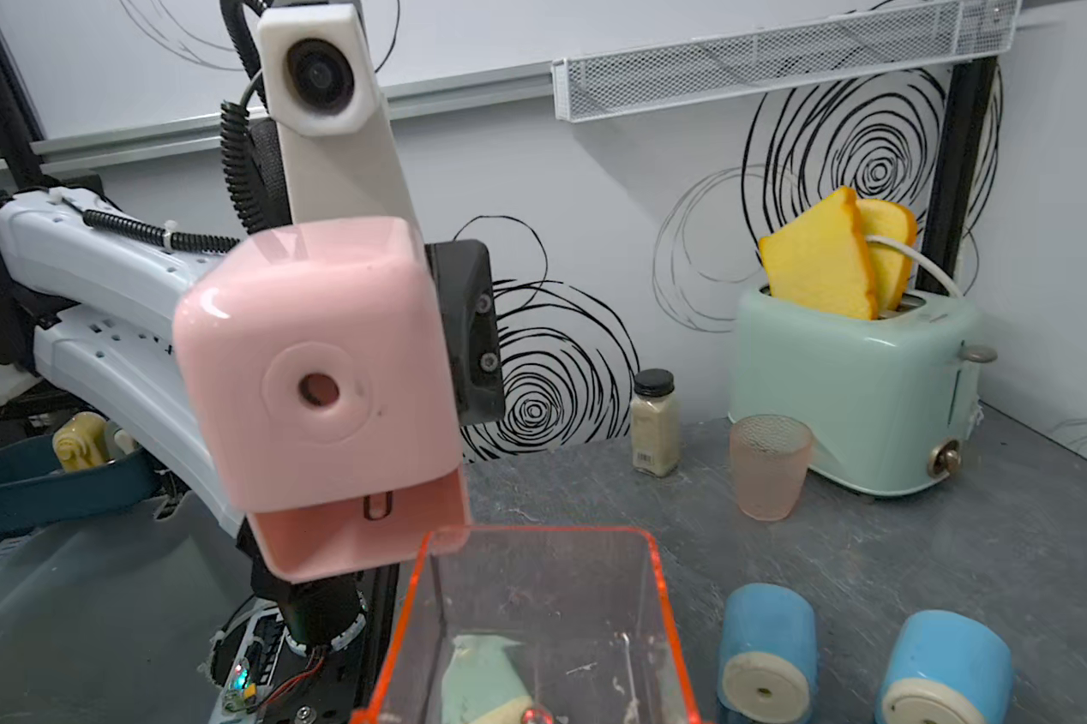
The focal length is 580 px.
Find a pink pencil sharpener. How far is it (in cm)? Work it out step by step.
Pixel: (308, 332)
Endpoints: (199, 424), (449, 371)
Apparent size = sqrt((449 - 199)^2 + (424 - 371)^2) = 256 px
Actual size: about 5.2 cm
Depth = focal length * actual size / apparent size = 580 * 5.2 / 256 = 11.8 cm
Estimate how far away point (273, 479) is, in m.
0.123
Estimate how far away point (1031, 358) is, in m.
0.656
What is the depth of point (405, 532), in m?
0.140
